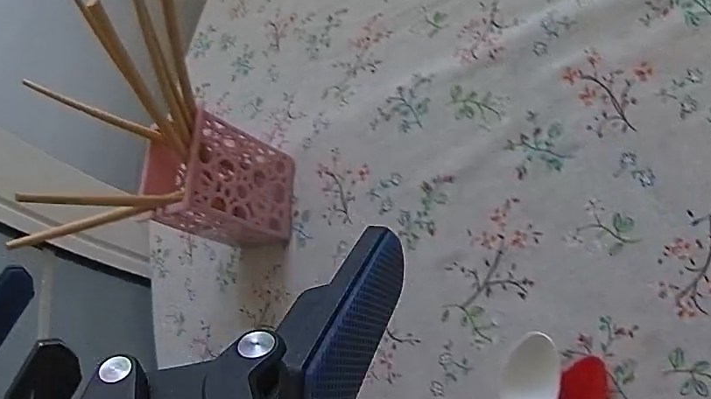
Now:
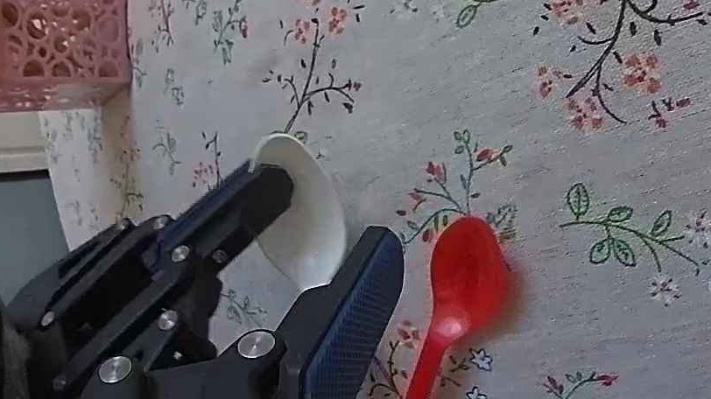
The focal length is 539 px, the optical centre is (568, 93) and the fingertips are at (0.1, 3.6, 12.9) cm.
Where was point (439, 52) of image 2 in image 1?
[594, 268]
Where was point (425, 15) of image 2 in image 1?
[587, 245]
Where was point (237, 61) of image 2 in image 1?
[422, 251]
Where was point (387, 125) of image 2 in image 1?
[551, 309]
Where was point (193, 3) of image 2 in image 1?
[378, 198]
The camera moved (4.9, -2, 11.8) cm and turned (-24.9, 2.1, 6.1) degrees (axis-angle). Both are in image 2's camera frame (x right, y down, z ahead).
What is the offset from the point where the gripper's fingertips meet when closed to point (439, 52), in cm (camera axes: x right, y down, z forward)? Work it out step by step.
Same point in image 1: (594, 268)
Lens distortion: small
Corrected for the turn = (594, 268) rotated by (24.9, -2.1, -6.1) degrees = (579, 25)
Parallax in x = 579 - 439 = 140 px
Pixels from centre = 579 - 568 = 11 px
Depth = (focal length * move right - pixels from centre * move ahead) / parallax = (539 * 4.9 - 11 * 11.8) / 140 = (2641.1 - 129.8) / 140 = 2511.3 / 140 = 17.9 cm
Right of the camera = (x - centre x) * depth / focal length = (439 - 568) * 17.9 / 539 = -4.3 cm
Down from the camera = (y - centre y) * depth / focal length = (52 - 93) * 17.9 / 539 = -1.4 cm
From the fingertips = (right, down, depth) - fingertips = (-4.3, -1.4, 17.9) - (0.1, 3.6, 12.9) = (-4.4, -5.0, 5.0) cm
If I closed now, would that point be between the fingertips? no
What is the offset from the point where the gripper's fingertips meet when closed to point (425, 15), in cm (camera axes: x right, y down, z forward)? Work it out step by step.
Same point in image 1: (587, 245)
Lens distortion: small
Corrected for the turn = (587, 245) rotated by (24.9, -2.1, -6.1) degrees = (570, 5)
Parallax in x = 570 - 425 = 145 px
Pixels from centre = 570 - 568 = 2 px
Depth = (focal length * move right - pixels from centre * move ahead) / parallax = (539 * 4.9 - 2 * 11.8) / 145 = (2641.1 - 23.6) / 145 = 2617.5 / 145 = 18.1 cm
Right of the camera: about -5.0 cm
Down from the camera: about -2.7 cm
From the fingertips = (right, down, depth) - fingertips = (-5.0, -2.7, 18.1) - (0.1, 3.6, 12.9) = (-5.1, -6.3, 5.2) cm
If I closed now, would that point be between the fingertips? no
